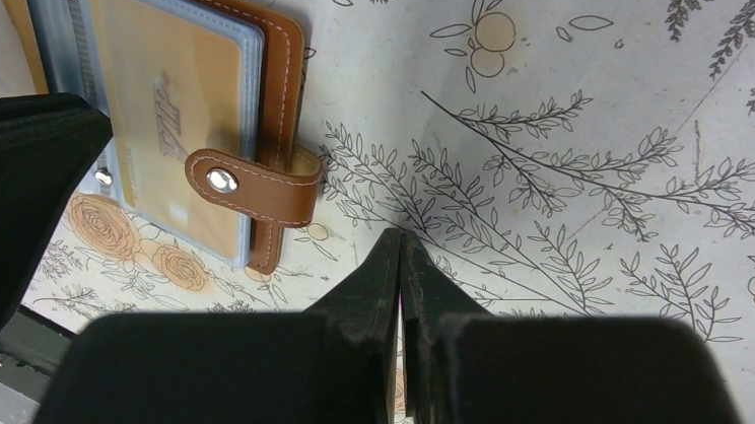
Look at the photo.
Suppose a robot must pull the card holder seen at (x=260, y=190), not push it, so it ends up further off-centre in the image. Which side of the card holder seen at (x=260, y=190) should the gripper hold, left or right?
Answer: Left
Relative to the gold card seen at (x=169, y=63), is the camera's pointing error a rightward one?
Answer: Yes
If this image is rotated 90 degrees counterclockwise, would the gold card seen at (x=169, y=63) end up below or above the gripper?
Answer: Below
